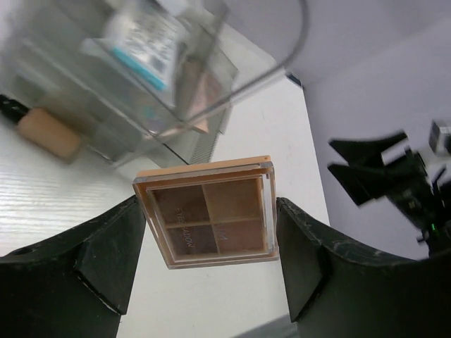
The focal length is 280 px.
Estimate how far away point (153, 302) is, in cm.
37.9
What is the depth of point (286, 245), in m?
0.122
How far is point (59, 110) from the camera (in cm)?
32.4
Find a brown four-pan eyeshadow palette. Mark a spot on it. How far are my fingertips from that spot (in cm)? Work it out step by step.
Where the fingertips would meet: pixel (210, 202), depth ≈ 14.9 cm
Brown four-pan eyeshadow palette: pixel (208, 211), depth ≈ 14.1 cm
Ahead = object depth − fingertip depth = 14.1 − 14.9 = -0.8 cm
Right of the fingertips ≈ -0.1 cm
Down from the fingertips ≈ 0.4 cm
Distance = √(ahead² + right² + down²) = √((-0.8)² + (-0.1)² + 0.4²) = 0.9 cm
